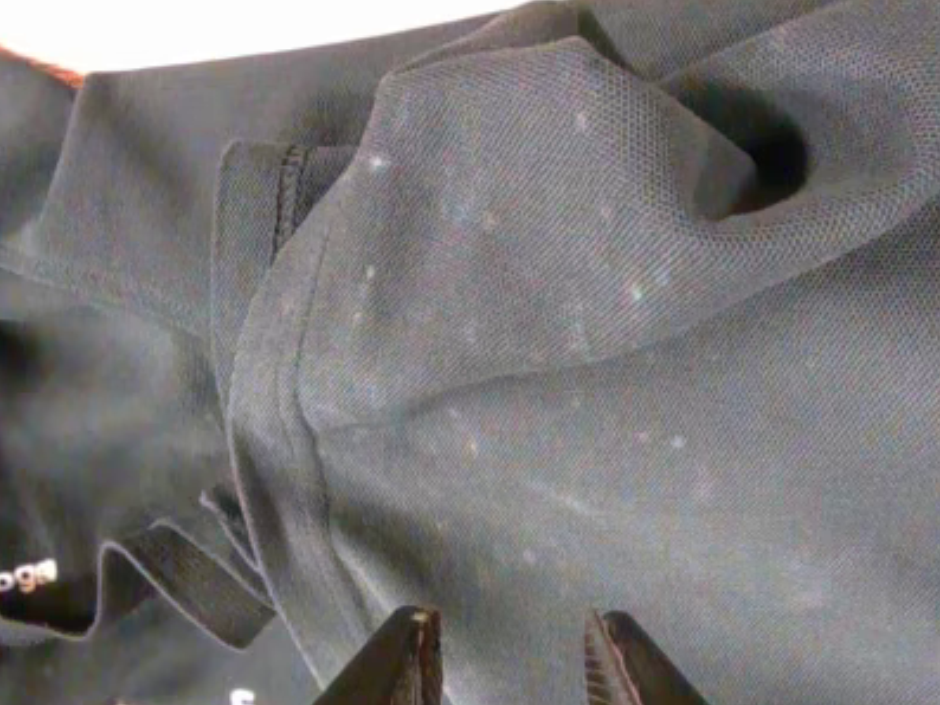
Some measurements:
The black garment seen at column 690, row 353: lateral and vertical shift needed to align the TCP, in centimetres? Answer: 3.6cm right / 0.7cm up
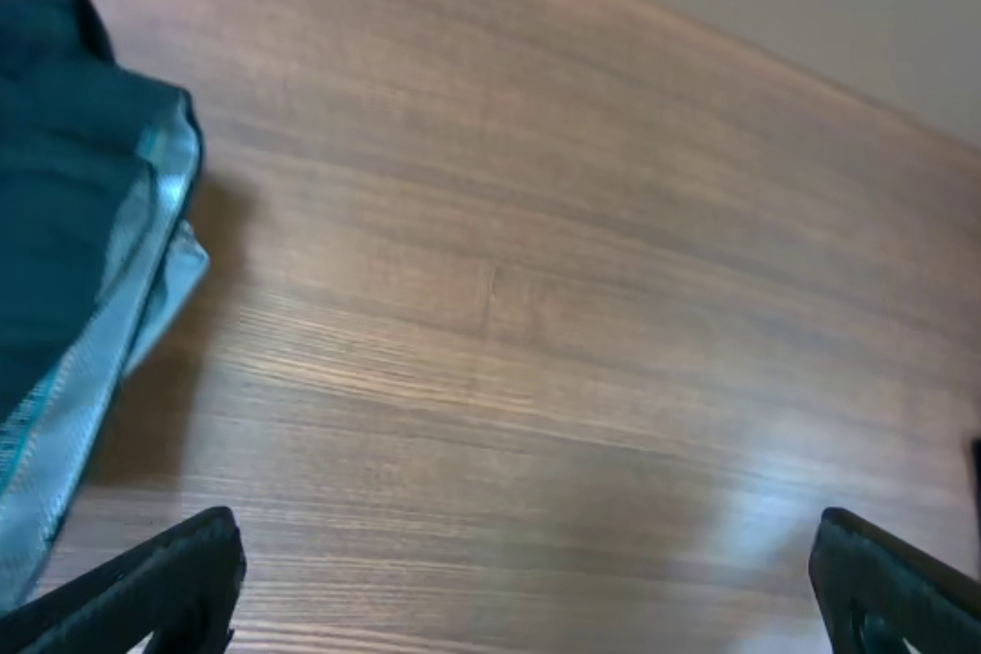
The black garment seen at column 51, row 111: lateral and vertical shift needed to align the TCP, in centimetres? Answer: 20.4cm left / 4.6cm up
